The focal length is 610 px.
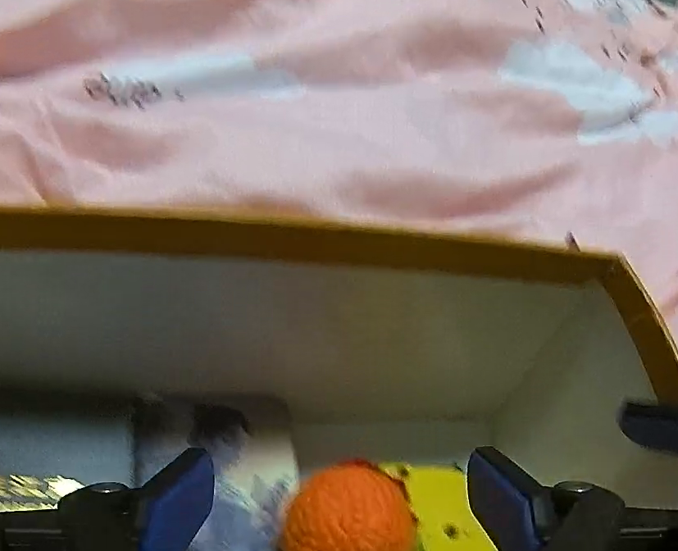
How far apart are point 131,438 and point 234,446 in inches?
1.48

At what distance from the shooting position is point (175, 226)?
6.18 inches

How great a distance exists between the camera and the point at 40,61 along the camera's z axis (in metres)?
0.359

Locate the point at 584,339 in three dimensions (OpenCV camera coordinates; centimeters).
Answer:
(9.1, 2.3, 21.4)

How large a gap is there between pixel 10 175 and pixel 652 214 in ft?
1.442

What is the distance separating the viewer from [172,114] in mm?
323

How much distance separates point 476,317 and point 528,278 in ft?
0.080

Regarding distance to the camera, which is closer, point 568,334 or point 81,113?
point 568,334

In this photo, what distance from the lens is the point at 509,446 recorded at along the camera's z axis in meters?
0.258

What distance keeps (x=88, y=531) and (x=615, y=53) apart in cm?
70.6

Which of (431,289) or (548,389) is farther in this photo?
(548,389)

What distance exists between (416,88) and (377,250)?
250 mm

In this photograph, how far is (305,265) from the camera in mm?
176

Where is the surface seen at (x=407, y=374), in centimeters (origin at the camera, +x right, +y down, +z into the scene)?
(2.6, 3.8, 23.2)

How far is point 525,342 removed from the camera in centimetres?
22.8

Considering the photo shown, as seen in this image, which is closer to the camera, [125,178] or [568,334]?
[568,334]

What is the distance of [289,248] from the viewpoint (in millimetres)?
170

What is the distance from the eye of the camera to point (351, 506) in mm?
173

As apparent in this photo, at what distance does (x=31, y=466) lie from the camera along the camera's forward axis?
0.175 metres

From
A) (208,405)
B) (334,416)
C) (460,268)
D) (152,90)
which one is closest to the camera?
(460,268)

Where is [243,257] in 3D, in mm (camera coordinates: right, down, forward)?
(-26, -5, 169)

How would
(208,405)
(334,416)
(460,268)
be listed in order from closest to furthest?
(460,268), (208,405), (334,416)

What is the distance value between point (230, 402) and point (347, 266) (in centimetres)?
7.8
